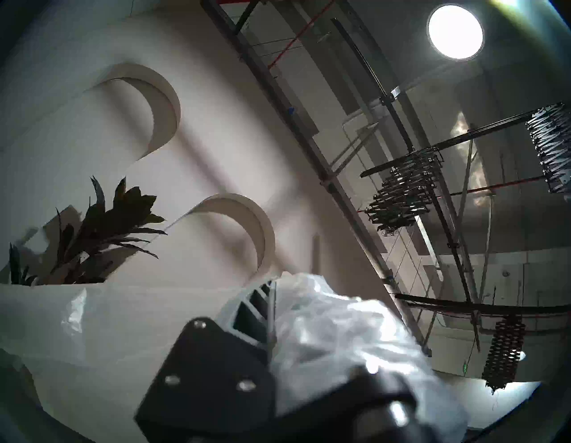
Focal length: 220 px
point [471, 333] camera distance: 472 centimeters
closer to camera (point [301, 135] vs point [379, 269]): Point [301, 135]
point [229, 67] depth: 191 centimeters
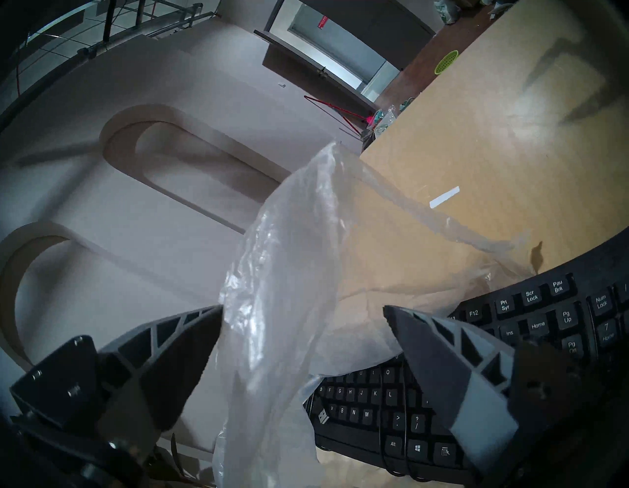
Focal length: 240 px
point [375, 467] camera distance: 19 centimeters
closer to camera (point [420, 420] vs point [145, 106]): Point [420, 420]
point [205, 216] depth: 155 centimeters
